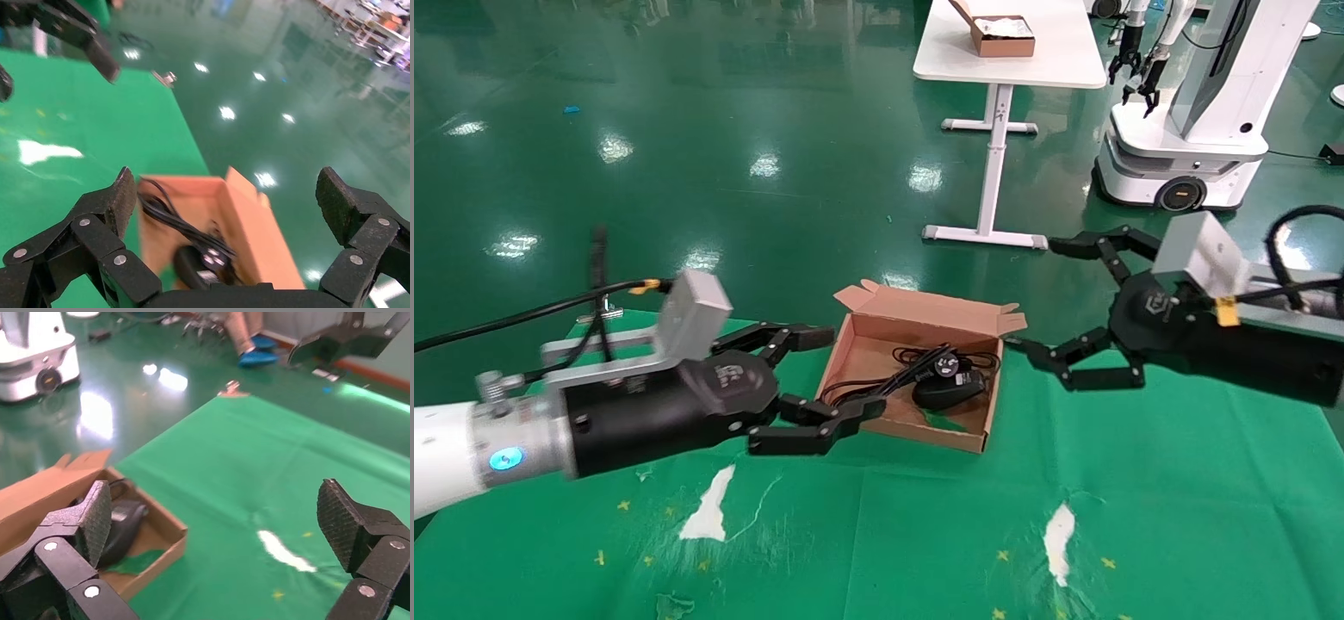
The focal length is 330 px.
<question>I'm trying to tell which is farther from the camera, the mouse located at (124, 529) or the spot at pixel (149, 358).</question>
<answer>the spot at pixel (149, 358)</answer>
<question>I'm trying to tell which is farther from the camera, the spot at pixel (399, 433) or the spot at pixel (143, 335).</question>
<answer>the spot at pixel (143, 335)</answer>
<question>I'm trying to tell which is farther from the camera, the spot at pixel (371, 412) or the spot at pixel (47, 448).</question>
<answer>the spot at pixel (371, 412)</answer>
